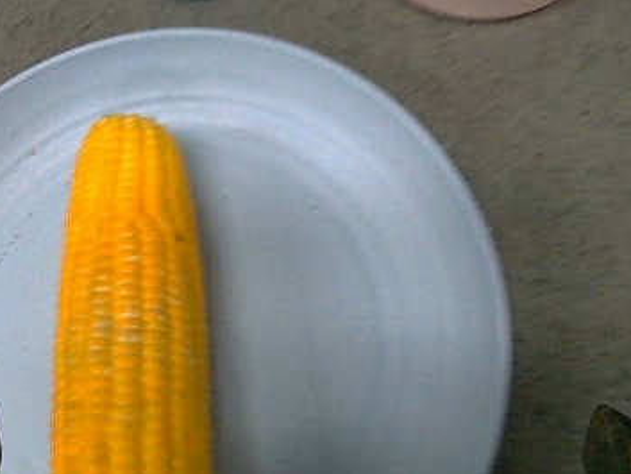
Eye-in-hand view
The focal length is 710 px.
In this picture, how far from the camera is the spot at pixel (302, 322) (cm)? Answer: 25.0cm.
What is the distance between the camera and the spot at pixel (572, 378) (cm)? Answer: 24.9cm.
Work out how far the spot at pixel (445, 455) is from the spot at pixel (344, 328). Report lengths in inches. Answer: 2.1in.
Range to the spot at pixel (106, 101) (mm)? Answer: 269mm.
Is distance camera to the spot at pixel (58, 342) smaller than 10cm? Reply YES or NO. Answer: NO.
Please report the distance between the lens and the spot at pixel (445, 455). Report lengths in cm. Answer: 22.4cm.
